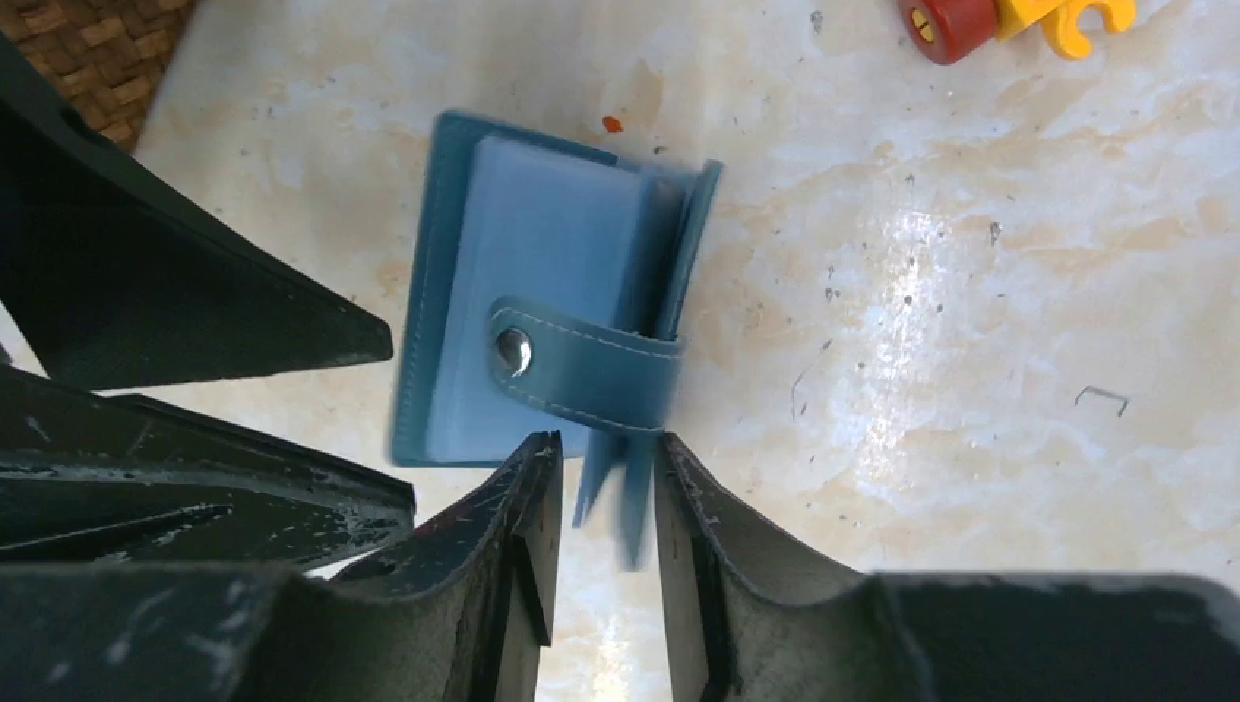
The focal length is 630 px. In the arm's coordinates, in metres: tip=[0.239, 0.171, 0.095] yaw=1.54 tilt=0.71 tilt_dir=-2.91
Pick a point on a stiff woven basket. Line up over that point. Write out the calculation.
Stiff woven basket: at (97, 44)
Spot straight below the gripper: (621, 418)
Offset right in the picture ≈ -0.179 m
Offset up in the picture ≈ 0.108 m
Picture right, in the arm's axes = (cos(yaw), sin(yaw)) = (cos(1.54), sin(1.54)) = (0.031, 1.000)
Picture up, in the arm's axes = (-sin(yaw), cos(yaw)) = (-1.000, 0.031)
Move = offset right * picture right + offset up * picture up = -0.179 * (0.031, 1.000) + 0.108 * (-1.000, 0.031) = (-0.114, -0.176) m
New position = tip + move = (0.239, 0.171) + (-0.114, -0.176) = (0.125, -0.005) m
Length of the move = sqrt((-0.114)^2 + (-0.176)^2) = 0.210 m
Lined up before moving (within 0.02 m)? 0.210 >= 0.02, so no
